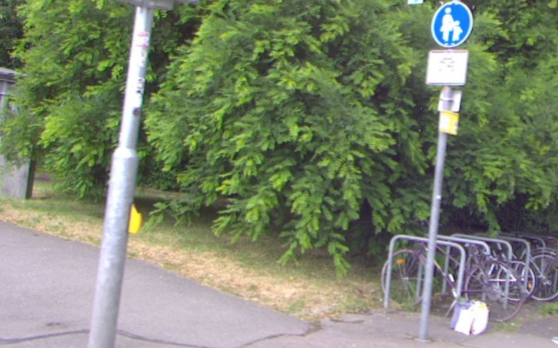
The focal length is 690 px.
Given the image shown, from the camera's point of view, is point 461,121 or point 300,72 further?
point 461,121

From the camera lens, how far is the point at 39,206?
13.3 meters

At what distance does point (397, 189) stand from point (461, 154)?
3.38ft

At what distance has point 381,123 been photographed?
7.96 metres

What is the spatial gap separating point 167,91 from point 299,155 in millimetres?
2790

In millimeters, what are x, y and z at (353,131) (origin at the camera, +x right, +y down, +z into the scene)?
(808, -443, 7470)

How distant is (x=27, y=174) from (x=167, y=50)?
605 cm

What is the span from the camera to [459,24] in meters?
6.32

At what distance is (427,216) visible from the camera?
8391mm

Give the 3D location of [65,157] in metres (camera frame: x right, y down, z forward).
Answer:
(-3.17, -0.24, 11.28)

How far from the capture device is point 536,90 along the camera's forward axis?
8898 millimetres

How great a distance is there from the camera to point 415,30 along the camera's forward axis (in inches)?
334

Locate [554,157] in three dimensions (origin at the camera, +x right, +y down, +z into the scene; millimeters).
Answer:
(3569, -209, 8613)

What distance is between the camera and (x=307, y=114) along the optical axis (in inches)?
312

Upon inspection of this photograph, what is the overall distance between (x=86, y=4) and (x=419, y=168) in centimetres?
514

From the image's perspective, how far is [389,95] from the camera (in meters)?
7.99

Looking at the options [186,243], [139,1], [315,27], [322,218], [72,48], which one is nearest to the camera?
[139,1]

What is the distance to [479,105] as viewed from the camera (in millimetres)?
7935

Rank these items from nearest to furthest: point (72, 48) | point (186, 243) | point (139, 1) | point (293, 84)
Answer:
point (139, 1) → point (293, 84) → point (186, 243) → point (72, 48)

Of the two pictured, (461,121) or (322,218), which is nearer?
(322,218)

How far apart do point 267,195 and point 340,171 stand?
86 cm

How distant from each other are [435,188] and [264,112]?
2425 millimetres
